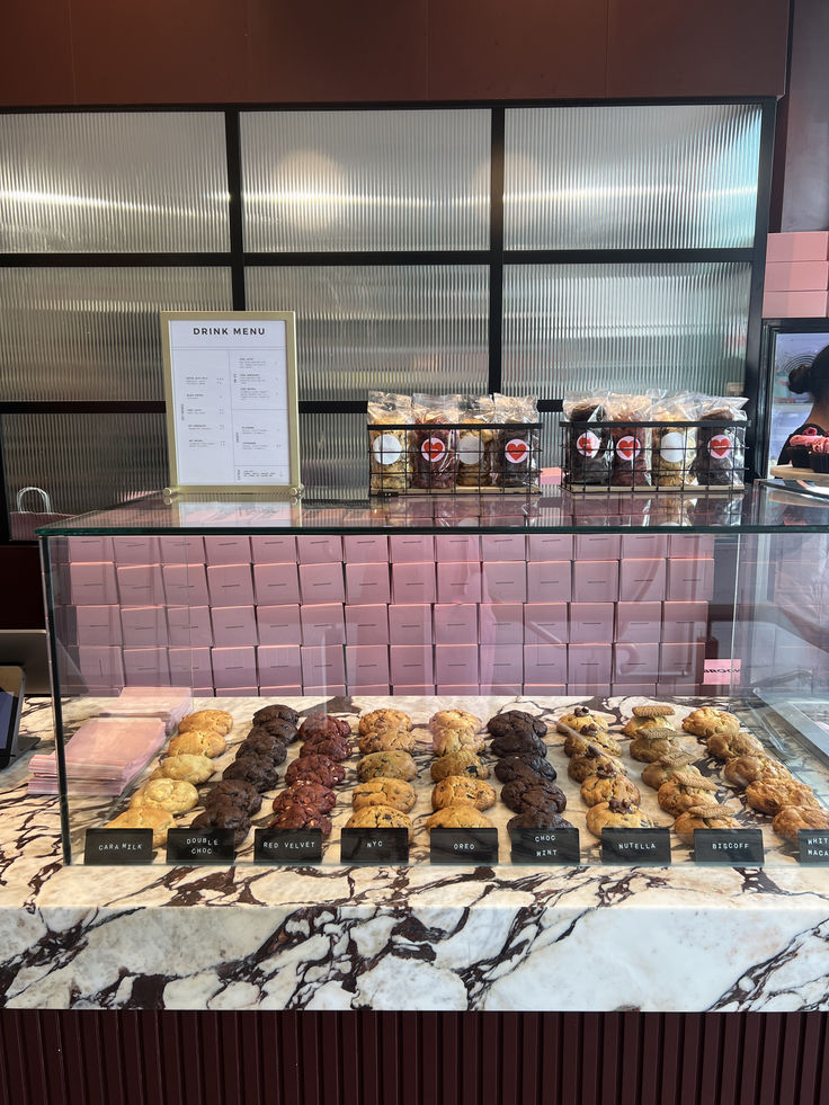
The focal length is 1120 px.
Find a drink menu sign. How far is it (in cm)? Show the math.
Position in the image: (231, 401)
Edge pixels: (222, 313), (240, 491)
Span in the image = sqrt((240 - 222)^2 + (491 - 313)^2) = 179 px
Real span ≈ 30.1 cm
Distance = focal length * real span / span in the image = 1120 * 30.1 / 179 = 188.3 cm
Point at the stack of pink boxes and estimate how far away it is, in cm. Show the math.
Position in the image: (391, 613)
Edge pixels: (71, 613), (706, 613)
Span in the image = 706 - 71 = 635 px
Real span ≈ 111.1 cm
Distance = focal length * real span / span in the image = 1120 * 111.1 / 635 = 196.0 cm
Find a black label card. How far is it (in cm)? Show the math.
Position in the image: (635, 846)
Edge pixels: (602, 845), (669, 848)
Span in the image = sqrt((669 - 602)^2 + (848 - 845)^2) = 67 px
Real span ≈ 10.0 cm
Distance = focal length * real span / span in the image = 1120 * 10.0 / 67 = 167.2 cm
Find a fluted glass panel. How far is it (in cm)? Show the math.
Position in the image: (632, 176)
Edge pixels: (504, 185), (756, 171)
Span in the image = sqrt((756 - 504)^2 + (185 - 171)^2) = 252 px
Real span ≈ 71.8 cm
Distance = focal length * real span / span in the image = 1120 * 71.8 / 252 = 319.1 cm
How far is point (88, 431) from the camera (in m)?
3.378
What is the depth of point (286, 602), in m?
1.963
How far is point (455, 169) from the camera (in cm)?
319.9
